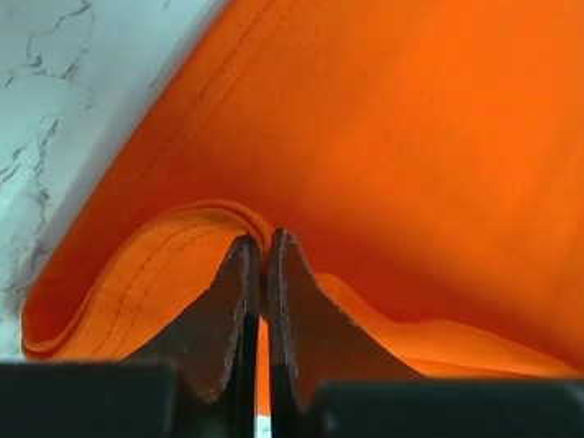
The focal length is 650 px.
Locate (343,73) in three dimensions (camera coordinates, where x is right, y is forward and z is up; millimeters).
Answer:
(17, 205, 47)

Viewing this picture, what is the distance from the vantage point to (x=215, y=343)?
8.7 cm

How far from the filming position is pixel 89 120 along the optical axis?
0.537 ft

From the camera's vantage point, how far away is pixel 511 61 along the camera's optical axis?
249 millimetres

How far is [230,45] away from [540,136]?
16.7 centimetres

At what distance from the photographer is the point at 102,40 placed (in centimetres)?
15.6

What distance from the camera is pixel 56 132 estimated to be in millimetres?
160

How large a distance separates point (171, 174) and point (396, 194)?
0.097 m

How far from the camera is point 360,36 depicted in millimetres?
201

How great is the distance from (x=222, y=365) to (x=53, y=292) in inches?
4.64

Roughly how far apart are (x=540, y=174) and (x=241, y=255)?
211mm

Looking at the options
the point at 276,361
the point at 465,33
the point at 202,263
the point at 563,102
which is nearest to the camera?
the point at 276,361

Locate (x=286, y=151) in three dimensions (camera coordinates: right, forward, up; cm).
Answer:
(-0.2, 20.6, 2.2)

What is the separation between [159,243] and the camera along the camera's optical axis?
7.05 inches

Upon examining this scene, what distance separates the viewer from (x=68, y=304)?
185mm

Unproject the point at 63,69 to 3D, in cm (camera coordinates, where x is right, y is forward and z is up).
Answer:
(-5.6, 15.4, 3.7)

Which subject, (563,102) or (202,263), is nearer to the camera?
(202,263)

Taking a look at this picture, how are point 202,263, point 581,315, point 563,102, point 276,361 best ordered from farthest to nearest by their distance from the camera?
point 581,315 → point 563,102 → point 202,263 → point 276,361

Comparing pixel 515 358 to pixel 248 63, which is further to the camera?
pixel 515 358

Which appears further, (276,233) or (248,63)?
(248,63)

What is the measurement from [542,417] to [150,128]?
15.4 cm

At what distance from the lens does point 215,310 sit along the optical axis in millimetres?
99

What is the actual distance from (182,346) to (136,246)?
0.099 m
